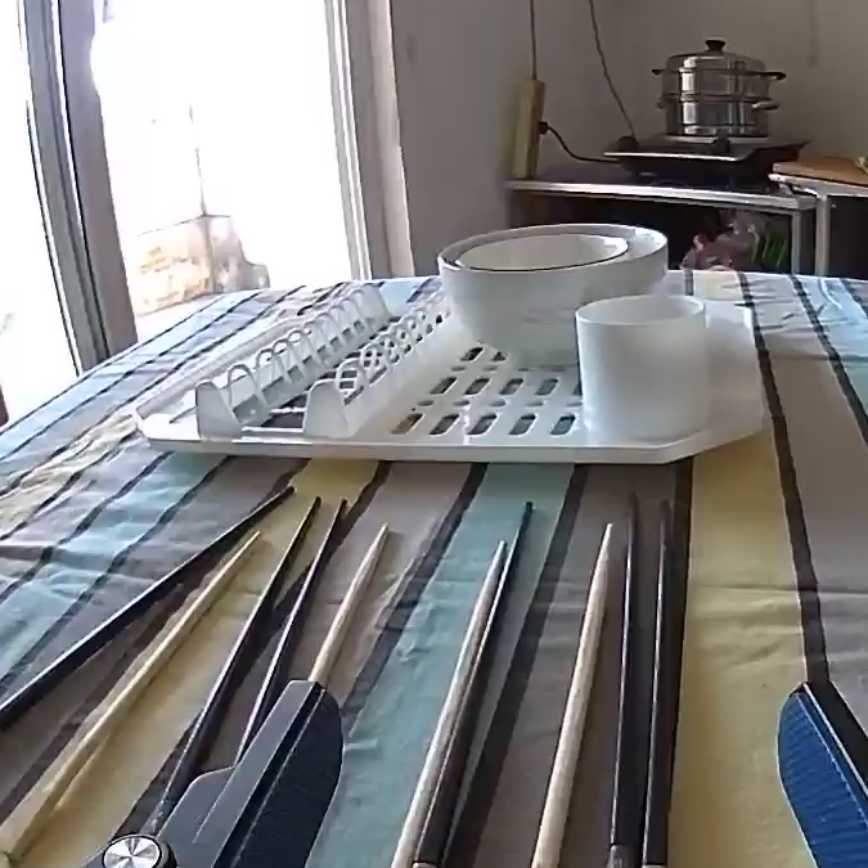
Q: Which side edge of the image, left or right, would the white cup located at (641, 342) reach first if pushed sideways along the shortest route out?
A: Right
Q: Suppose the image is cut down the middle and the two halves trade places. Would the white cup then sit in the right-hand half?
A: No
